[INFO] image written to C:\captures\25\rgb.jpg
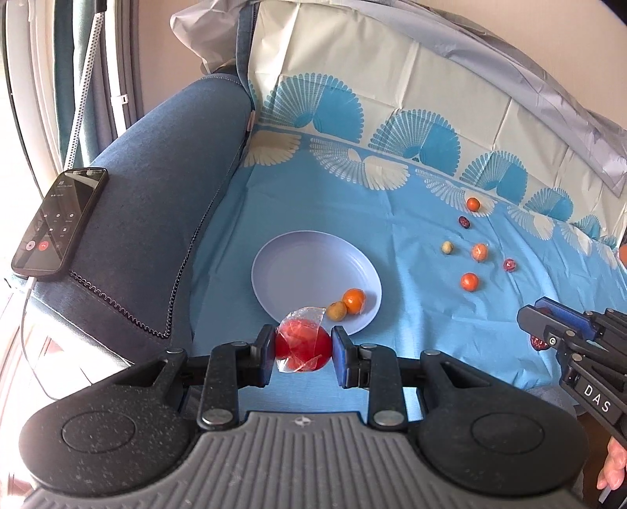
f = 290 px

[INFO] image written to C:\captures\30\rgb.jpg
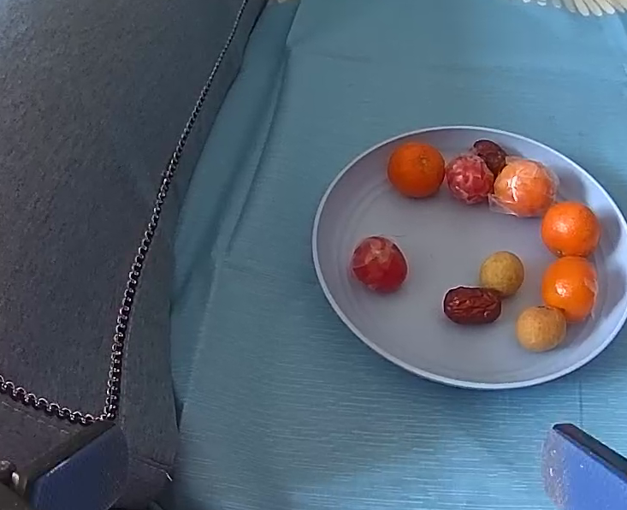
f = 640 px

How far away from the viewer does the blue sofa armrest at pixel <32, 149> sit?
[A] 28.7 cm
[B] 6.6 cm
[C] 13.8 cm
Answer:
[A] 28.7 cm
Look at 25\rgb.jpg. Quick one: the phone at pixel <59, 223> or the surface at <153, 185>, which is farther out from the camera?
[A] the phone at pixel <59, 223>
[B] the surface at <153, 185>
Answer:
[B] the surface at <153, 185>
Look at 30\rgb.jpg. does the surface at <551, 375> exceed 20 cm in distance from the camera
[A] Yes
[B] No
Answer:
[A] Yes
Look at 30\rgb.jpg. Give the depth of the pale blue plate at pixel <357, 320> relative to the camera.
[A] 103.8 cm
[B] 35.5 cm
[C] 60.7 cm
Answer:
[B] 35.5 cm
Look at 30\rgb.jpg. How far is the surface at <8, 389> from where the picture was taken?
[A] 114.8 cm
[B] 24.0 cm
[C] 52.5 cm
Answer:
[B] 24.0 cm
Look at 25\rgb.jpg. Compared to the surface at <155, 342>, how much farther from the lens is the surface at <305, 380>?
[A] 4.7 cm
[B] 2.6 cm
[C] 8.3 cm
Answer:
[C] 8.3 cm
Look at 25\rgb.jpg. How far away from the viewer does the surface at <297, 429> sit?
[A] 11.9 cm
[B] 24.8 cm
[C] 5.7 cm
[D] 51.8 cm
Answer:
[C] 5.7 cm
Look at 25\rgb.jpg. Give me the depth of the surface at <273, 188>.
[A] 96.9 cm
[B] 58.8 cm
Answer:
[B] 58.8 cm
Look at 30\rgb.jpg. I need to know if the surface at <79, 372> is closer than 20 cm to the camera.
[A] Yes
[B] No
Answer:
[B] No
